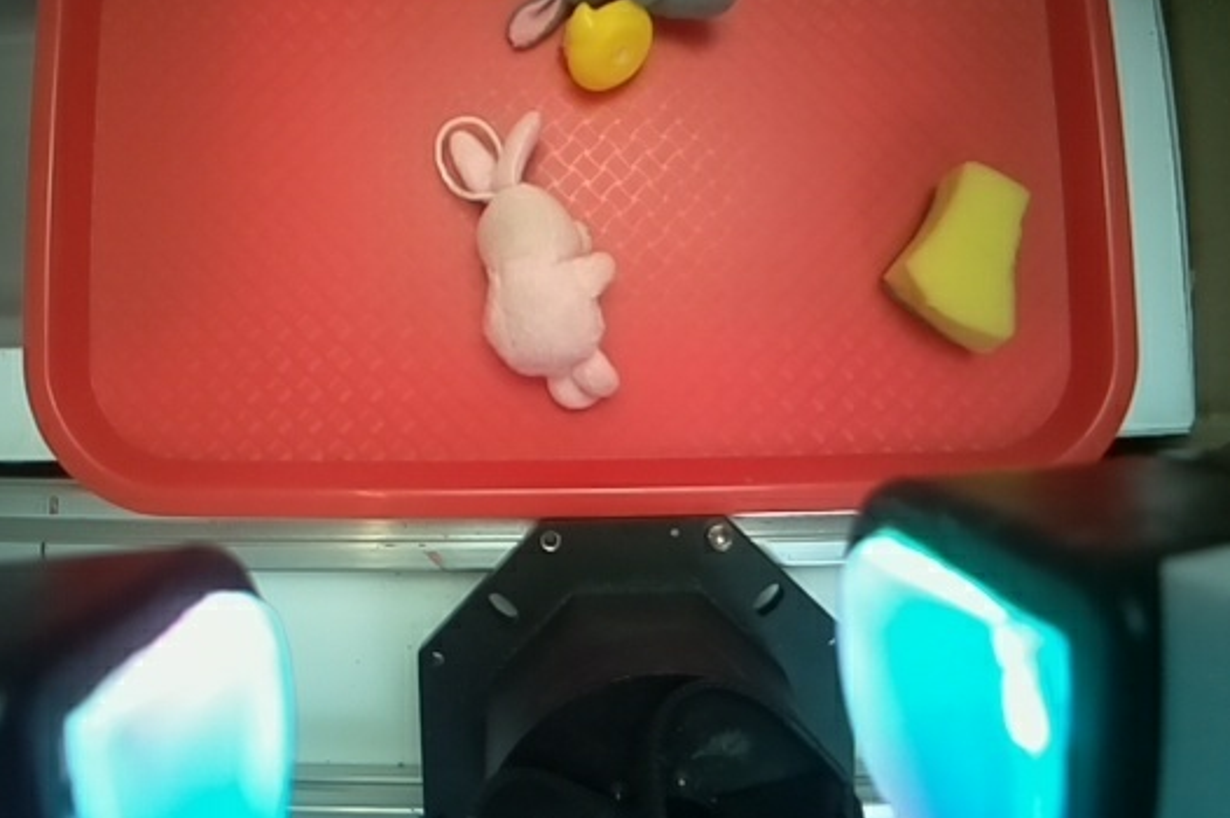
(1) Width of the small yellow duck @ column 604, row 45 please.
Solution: approx. 3.3 cm
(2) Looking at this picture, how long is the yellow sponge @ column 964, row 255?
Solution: approx. 6.1 cm
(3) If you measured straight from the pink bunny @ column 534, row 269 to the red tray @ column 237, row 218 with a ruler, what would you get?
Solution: approx. 11.7 cm
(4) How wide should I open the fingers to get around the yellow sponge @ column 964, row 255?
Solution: approx. 4.0 cm
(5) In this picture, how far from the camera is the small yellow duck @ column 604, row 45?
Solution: approx. 26.4 cm
